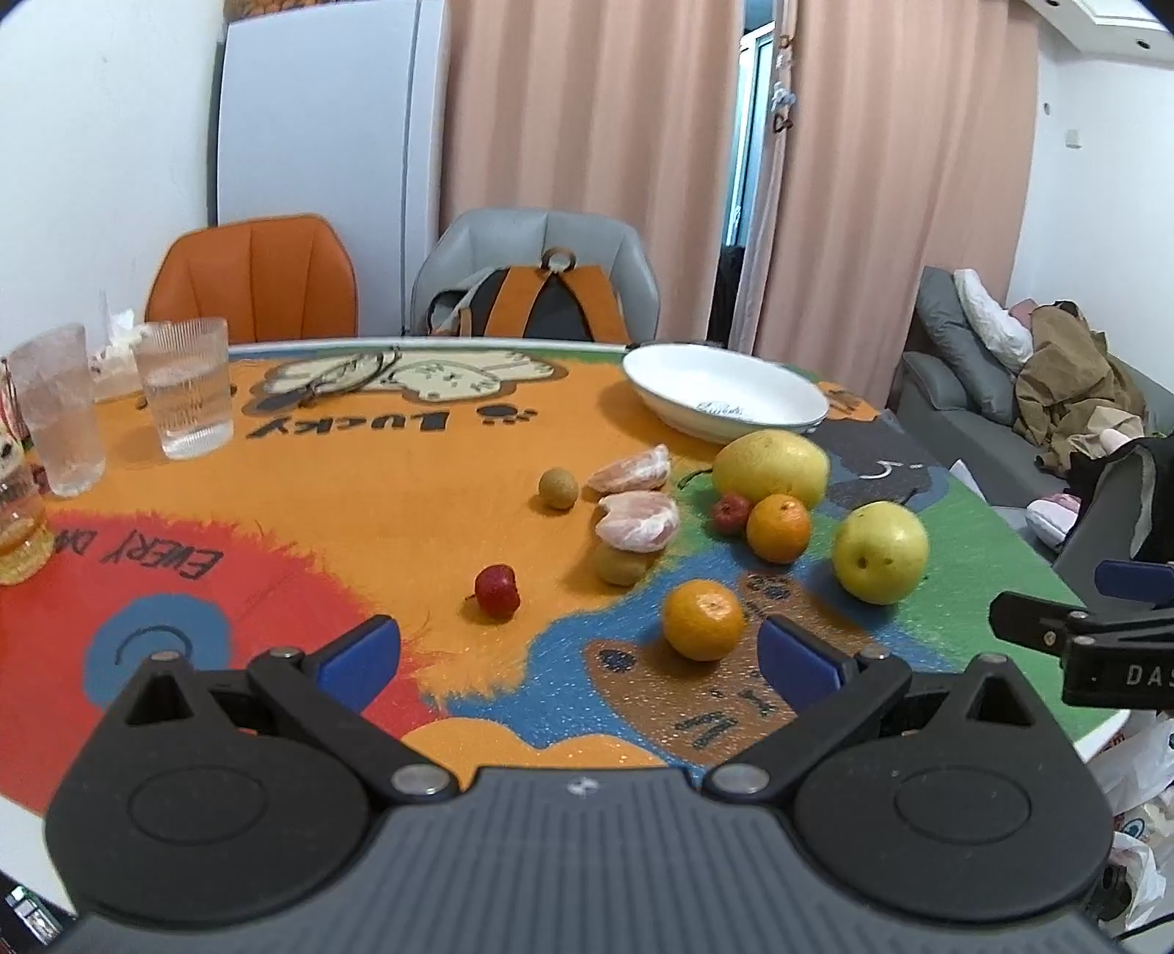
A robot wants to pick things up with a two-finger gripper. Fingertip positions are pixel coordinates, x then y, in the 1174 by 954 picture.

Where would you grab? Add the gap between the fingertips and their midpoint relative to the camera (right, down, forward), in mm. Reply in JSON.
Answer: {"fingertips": [[818, 563], [933, 572]], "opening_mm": 84, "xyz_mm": [175, 46, 283]}

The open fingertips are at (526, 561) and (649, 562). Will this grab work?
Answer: No

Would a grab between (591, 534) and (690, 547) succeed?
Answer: Yes

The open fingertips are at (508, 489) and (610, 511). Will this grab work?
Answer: No

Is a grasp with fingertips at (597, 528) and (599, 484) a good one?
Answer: No

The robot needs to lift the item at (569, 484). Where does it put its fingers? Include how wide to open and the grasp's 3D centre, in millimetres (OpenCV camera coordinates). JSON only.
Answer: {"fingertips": [[528, 519], [581, 480]], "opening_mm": 61, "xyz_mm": [-15, 6, 353]}

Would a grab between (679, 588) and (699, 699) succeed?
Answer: Yes

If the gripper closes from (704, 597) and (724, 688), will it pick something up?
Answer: Yes

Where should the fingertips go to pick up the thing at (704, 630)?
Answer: [[635, 619], [755, 657]]

